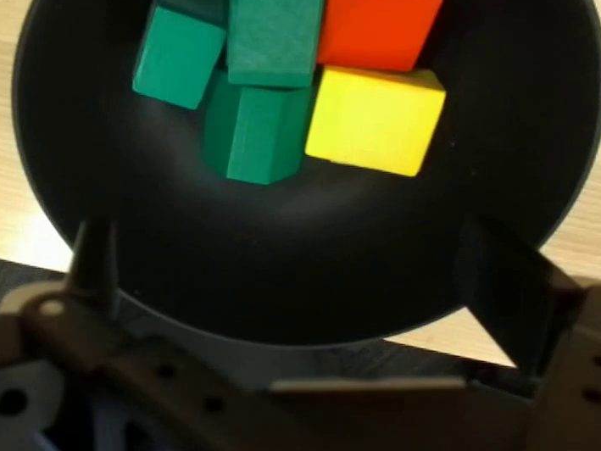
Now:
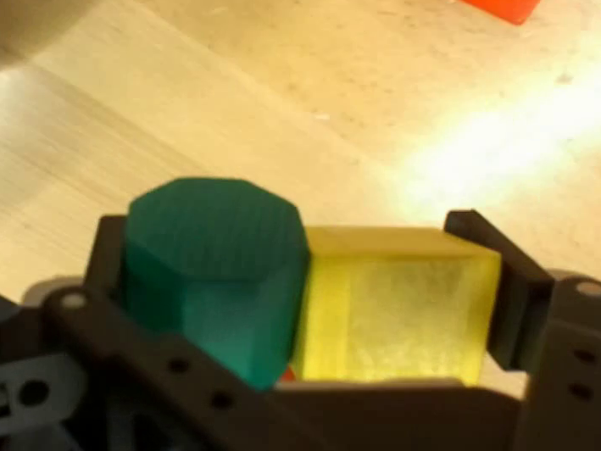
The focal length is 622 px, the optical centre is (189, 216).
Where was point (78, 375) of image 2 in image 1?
on the gripper
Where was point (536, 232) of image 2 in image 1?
out of view
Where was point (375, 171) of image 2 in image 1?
out of view
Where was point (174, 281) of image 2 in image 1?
moved
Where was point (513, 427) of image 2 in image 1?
on the gripper
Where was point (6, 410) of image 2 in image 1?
on the gripper
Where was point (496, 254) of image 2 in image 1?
moved
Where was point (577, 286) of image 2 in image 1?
on the gripper
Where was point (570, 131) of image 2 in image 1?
out of view
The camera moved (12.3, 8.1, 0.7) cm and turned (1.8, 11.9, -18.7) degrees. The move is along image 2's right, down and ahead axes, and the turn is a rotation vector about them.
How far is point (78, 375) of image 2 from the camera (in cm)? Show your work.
Same point in image 1: it moves with the camera, so can't triangulate
Depth by eye ≈ 10.2 cm
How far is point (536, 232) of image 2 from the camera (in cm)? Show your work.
Same point in image 1: out of view, so can't triangulate
Depth by eye ≈ 26.8 cm
